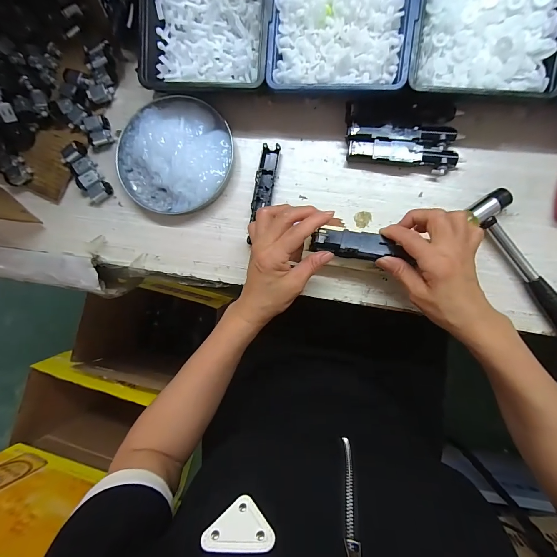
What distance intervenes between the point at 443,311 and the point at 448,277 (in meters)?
0.032

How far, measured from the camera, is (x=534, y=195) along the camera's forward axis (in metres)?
0.341

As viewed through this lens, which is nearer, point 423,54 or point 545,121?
point 423,54

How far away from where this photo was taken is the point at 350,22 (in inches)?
12.06

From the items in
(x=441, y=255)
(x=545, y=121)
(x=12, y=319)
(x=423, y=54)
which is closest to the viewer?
(x=441, y=255)

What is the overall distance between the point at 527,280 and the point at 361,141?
23.9 centimetres

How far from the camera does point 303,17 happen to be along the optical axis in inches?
12.30

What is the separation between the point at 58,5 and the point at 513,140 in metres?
0.584

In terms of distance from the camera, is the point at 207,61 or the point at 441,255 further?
the point at 207,61

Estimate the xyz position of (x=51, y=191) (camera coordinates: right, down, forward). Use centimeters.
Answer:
(-29.7, -11.3, 39.4)

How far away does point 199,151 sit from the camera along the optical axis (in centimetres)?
35.8

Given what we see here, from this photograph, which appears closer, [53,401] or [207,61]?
[207,61]

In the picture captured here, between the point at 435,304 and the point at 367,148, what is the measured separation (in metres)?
0.189

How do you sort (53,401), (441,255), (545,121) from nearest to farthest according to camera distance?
1. (441,255)
2. (545,121)
3. (53,401)

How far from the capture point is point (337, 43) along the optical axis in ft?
1.032

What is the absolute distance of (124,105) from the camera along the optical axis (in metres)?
0.410

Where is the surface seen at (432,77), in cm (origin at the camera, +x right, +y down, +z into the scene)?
(16.0, -20.8, 31.2)

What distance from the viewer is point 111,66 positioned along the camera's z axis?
0.393m

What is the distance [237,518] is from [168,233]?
1.002 ft

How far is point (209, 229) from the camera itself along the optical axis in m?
0.376

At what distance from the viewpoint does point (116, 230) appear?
0.387 meters

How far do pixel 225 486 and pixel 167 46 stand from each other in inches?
19.15

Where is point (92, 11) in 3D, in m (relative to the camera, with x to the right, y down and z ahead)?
(-0.244, -0.350, 0.395)
